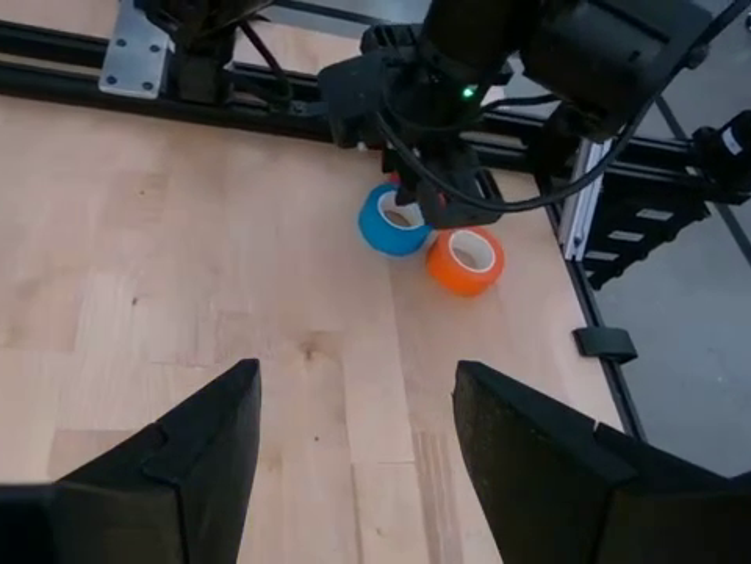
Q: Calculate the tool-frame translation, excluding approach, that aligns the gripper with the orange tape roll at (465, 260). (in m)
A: You'd move 0.125 m to the right and 0.073 m down.
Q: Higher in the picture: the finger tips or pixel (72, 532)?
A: The finger tips are higher in the picture.
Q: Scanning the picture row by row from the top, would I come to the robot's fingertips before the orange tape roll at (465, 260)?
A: No.
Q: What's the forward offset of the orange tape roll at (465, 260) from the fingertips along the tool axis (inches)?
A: Close to 12.8 in.
